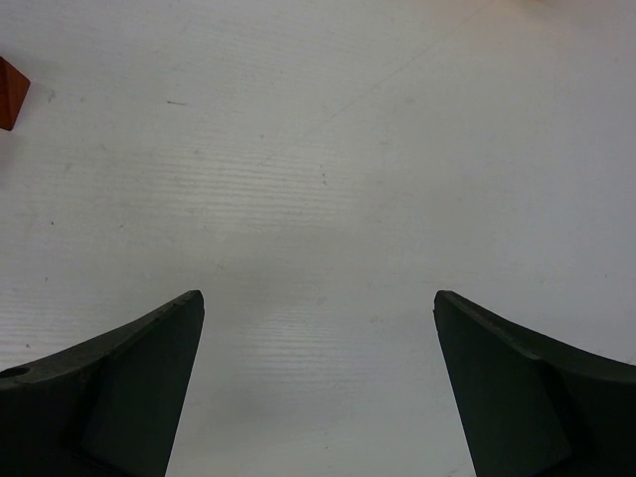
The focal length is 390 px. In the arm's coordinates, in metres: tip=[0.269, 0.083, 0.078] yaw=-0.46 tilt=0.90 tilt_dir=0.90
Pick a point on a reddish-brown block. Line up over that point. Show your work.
Reddish-brown block: at (18, 84)
Spot straight below the gripper: (284, 273)
Offset right in the picture ≈ -0.134 m
Offset up in the picture ≈ 0.095 m
Picture right, in the arm's axes = (cos(yaw), sin(yaw)) = (cos(-0.46), sin(-0.46)) = (0.896, -0.444)
Picture up, in the arm's axes = (-sin(yaw), cos(yaw)) = (0.444, 0.896)
Move = offset right × picture right + offset up × picture up = -0.134 × (0.896, -0.444) + 0.095 × (0.444, 0.896) = (-0.078, 0.145) m
Goal = tip + move = (0.269, 0.083) + (-0.078, 0.145) = (0.191, 0.228) m
Distance to move = √((-0.078)² + 0.145²) = 0.165 m
Already lined up (within 0.02 m)? 0.165 ≥ 0.02, so no
